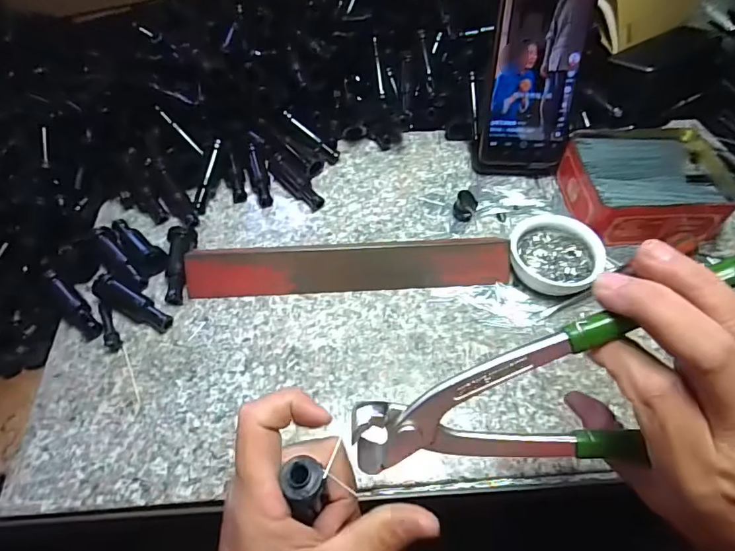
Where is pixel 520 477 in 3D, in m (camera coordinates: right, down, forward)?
(0.099, 0.131, 0.311)

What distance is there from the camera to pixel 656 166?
1.454 feet

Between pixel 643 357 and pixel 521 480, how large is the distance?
0.160m

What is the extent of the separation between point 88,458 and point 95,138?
299mm

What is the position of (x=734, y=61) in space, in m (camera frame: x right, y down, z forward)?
(0.392, -0.229, 0.513)

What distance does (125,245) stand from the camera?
1.372 ft

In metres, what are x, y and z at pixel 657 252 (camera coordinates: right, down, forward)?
(0.114, -0.009, 0.188)

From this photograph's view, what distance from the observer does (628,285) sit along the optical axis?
0.616 ft

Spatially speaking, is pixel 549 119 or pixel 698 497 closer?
pixel 698 497

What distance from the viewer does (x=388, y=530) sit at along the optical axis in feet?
0.666

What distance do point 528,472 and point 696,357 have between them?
175 millimetres

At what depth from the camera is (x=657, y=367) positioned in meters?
0.184

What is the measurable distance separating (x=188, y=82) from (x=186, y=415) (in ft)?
1.072

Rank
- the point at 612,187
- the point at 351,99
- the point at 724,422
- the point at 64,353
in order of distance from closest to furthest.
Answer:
the point at 724,422, the point at 64,353, the point at 612,187, the point at 351,99

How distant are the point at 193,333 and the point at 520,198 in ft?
1.037

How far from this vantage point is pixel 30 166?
1.413 feet

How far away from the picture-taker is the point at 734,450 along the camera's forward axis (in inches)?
6.80

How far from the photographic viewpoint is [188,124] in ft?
1.506

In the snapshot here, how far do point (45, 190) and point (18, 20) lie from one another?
0.339 m

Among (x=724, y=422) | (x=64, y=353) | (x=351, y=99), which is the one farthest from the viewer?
(x=351, y=99)

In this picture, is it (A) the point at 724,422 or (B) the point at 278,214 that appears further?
(B) the point at 278,214

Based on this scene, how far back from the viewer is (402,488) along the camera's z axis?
0.306 m

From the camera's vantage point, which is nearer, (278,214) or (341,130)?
(278,214)
